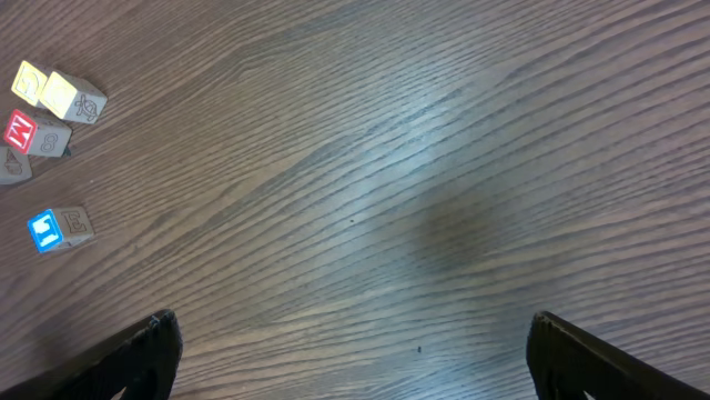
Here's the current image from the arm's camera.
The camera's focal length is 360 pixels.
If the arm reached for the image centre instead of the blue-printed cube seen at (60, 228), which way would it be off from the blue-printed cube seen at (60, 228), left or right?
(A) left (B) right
B

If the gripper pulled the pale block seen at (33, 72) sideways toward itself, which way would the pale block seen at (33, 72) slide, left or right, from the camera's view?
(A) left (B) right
B

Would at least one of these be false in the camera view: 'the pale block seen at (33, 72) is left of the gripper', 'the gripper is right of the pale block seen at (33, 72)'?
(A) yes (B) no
B

